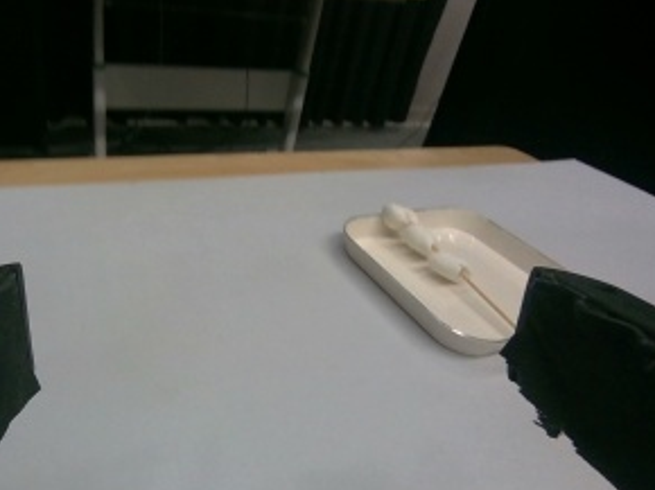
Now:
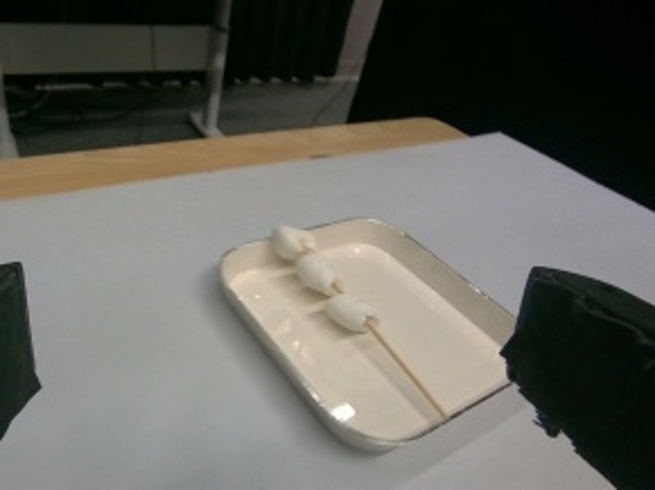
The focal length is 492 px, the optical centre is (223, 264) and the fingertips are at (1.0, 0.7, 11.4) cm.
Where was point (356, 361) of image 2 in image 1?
[454, 302]
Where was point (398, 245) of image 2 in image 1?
[483, 229]
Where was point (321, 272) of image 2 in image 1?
[424, 236]
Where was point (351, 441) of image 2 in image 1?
[455, 346]
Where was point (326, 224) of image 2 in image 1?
[424, 209]
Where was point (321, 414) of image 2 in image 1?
[435, 330]
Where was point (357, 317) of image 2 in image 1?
[455, 267]
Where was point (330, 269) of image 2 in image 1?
[431, 237]
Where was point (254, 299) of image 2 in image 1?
[374, 253]
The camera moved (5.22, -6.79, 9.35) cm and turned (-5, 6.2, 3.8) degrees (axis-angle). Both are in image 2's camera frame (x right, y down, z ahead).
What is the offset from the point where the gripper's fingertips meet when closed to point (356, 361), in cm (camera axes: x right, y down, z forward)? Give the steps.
Same point in image 1: (454, 302)
Lens distortion: small
Without the rotation = (454, 302) rotated by (5, -6.2, -3.8) degrees = (392, 245)
Disparity in y = 245 − 361 = -116 px
Pixels from centre = 245 − 264 = -19 px
Depth = (focal length × move down − pixels from centre × move ahead) / disparity = (492 × (-6.79) − (-19) × 9.35) / (-116) = (-3340.68 − (-177.65)) / (-116) = -3163.03 / (-116) = 27.3 cm
Right of the camera = (x − centre x) × depth / focal length = (356 − 223) × 27.3 / 492 = 7.4 cm
Down from the camera = (y − centre y) × depth / focal length = (361 − 264) × 27.3 / 492 = 5.4 cm
Offset = (right, down, depth) − fingertips = (7.4, 5.4, 27.3) − (1.0, 0.7, 11.4) = (6.4, 4.7, 15.9) cm
Between the fingers? no
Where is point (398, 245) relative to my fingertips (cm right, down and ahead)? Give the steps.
Same point in image 1: (483, 229)
Lens distortion: small
Without the rotation = (483, 229) rotated by (5, -6.2, -3.8) degrees = (417, 173)
Disparity in y = 173 − 245 = -72 px
Pixels from centre = 173 − 264 = -91 px
Depth = (focal length × move down − pixels from centre × move ahead) / disparity = (492 × (-6.79) − (-91) × 9.35) / (-72) = (-3340.68 − (-850.85)) / (-72) = -2489.83 / (-72) = 34.6 cm
Right of the camera = (x − centre x) × depth / focal length = (398 − 223) × 34.6 / 492 = 12.3 cm
Down from the camera = (y − centre y) × depth / focal length = (245 − 264) × 34.6 / 492 = -1.3 cm
Offset = (right, down, depth) − fingertips = (12.3, -1.3, 34.6) − (1.0, 0.7, 11.4) = (11.3, -2.0, 23.2) cm
Between the fingers? no
